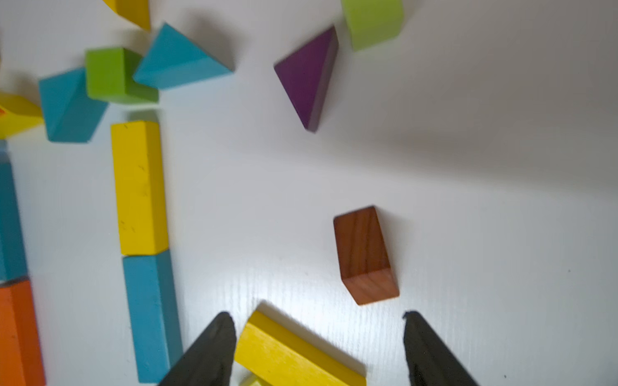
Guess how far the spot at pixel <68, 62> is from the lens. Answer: Estimated at 8.6 inches.
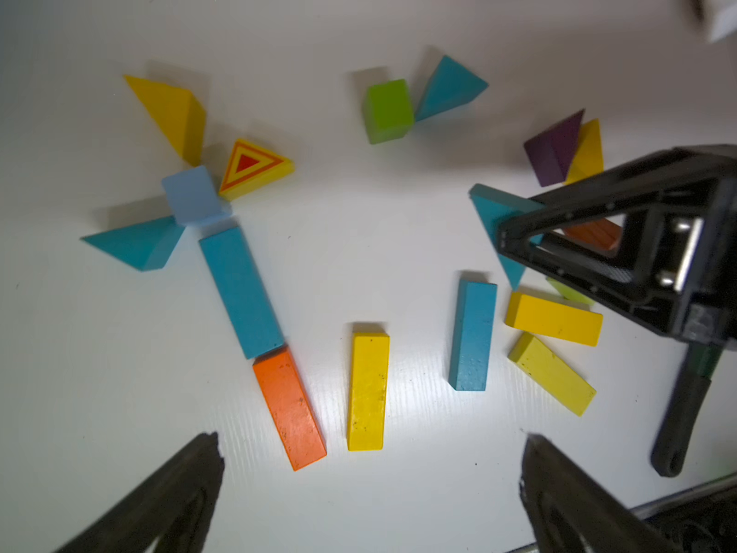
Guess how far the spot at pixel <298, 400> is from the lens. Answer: Estimated at 9.6 inches.
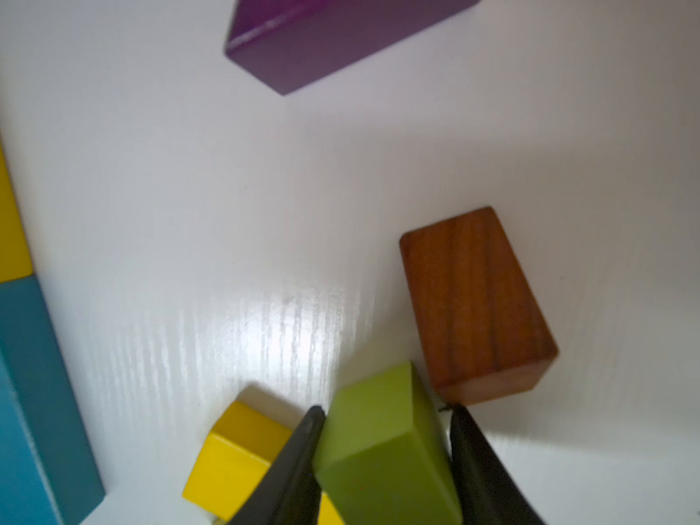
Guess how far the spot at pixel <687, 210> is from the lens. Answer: Estimated at 3.0 inches.
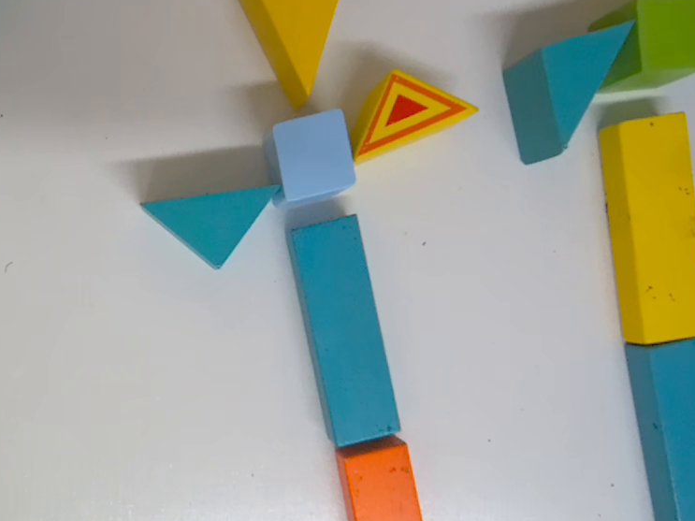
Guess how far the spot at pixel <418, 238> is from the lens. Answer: Estimated at 11.9 inches.
